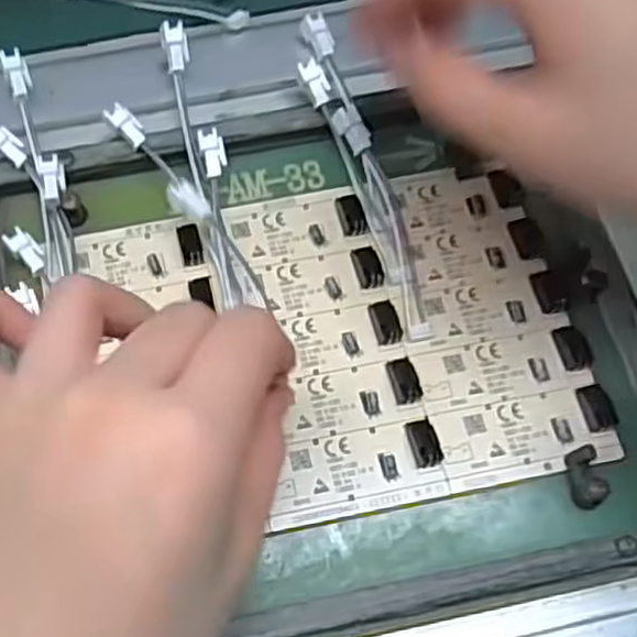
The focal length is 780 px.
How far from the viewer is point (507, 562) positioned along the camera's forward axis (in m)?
0.267

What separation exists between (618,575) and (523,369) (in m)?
0.079

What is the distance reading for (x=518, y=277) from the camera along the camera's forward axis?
12.74 inches

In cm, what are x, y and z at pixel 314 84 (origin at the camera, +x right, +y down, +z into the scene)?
(-0.3, -9.5, 33.1)

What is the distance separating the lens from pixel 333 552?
0.268m

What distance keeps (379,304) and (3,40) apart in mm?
207

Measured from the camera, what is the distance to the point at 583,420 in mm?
300

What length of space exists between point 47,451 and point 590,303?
226 mm

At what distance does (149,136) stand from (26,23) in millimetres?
93

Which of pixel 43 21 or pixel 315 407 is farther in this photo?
pixel 43 21

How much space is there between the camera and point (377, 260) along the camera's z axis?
31.7 cm

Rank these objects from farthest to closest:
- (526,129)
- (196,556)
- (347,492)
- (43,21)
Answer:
(43,21) → (347,492) → (526,129) → (196,556)

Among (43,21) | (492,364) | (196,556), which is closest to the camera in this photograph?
(196,556)

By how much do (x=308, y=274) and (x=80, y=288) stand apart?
0.122 metres

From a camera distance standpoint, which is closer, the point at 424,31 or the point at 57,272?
the point at 424,31

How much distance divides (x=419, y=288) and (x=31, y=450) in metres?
0.182

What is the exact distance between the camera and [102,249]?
30.6 centimetres

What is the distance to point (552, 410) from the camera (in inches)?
11.85

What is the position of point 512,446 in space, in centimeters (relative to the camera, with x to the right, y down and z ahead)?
(6.9, 4.7, 29.4)

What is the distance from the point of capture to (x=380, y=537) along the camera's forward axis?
0.272 meters

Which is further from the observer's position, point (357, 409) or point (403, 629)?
point (357, 409)

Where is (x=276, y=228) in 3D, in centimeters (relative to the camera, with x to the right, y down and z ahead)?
(-1.8, -3.6, 31.9)

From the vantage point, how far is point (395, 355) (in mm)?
301
